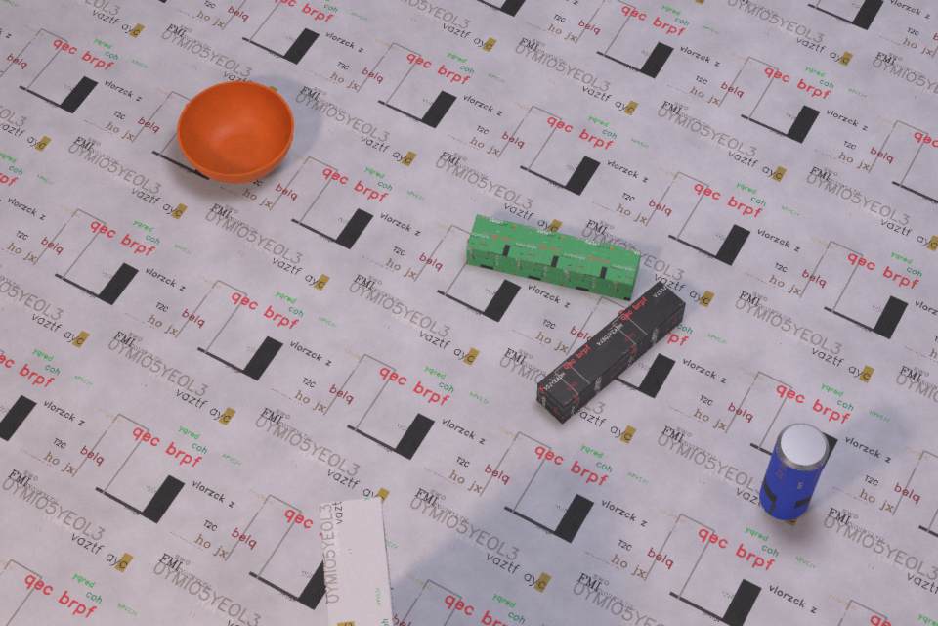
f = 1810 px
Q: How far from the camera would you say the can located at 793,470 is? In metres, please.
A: 1.81 m
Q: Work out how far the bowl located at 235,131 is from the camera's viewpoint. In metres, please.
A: 2.17 m
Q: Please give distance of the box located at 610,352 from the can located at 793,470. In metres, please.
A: 0.26 m
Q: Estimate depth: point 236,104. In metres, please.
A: 2.16 m
